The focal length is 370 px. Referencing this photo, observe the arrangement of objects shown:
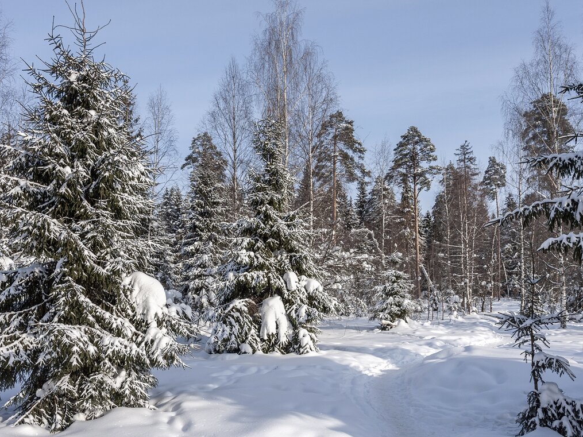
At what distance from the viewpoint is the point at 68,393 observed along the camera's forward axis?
6.04 metres

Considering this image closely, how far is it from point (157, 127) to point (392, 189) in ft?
63.3

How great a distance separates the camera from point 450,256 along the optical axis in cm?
3268

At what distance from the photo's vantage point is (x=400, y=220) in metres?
27.9

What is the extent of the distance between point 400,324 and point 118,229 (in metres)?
14.4

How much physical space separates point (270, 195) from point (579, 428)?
9.19 metres

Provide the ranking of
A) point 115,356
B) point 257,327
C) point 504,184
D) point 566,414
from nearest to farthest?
point 566,414, point 115,356, point 257,327, point 504,184

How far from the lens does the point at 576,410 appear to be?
17.2 ft

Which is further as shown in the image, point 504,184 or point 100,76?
point 504,184

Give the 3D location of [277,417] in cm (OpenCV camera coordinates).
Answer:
(-22, 319, 596)

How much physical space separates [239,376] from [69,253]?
4.89 meters

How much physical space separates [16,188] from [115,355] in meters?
3.09

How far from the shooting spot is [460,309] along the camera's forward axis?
25851mm

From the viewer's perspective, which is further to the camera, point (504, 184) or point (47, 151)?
point (504, 184)

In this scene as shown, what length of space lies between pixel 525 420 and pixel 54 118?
30.6 feet

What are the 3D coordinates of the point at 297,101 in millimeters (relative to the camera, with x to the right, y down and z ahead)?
(268, -5140, 16235)

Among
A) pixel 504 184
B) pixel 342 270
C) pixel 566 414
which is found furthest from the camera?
pixel 504 184

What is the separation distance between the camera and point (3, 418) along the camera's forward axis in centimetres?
640

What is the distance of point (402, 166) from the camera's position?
79.2 feet

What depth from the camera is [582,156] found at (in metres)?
4.99

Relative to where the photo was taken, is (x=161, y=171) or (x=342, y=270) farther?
(x=342, y=270)

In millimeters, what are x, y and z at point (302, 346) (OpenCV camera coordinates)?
(339, 3851, 11112)

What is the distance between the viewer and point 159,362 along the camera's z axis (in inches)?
248
